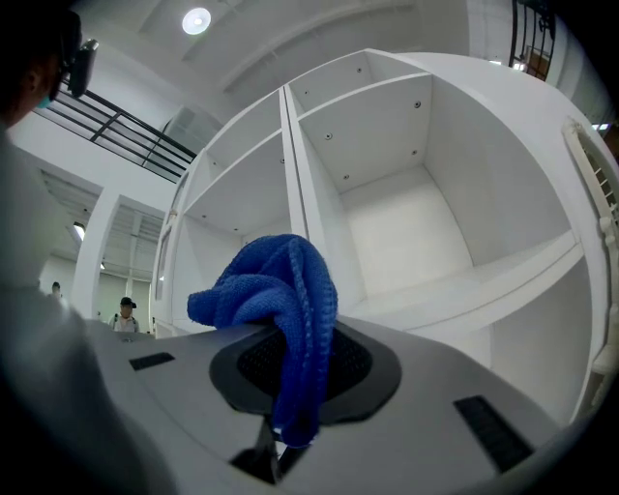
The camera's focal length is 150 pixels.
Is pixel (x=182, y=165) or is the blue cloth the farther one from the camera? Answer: pixel (x=182, y=165)
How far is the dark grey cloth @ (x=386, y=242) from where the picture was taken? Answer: I don't see any dark grey cloth in this image.
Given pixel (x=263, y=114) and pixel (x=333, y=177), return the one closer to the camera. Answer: Pixel (x=333, y=177) is the nearer one.
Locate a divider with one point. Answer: (x=314, y=232)
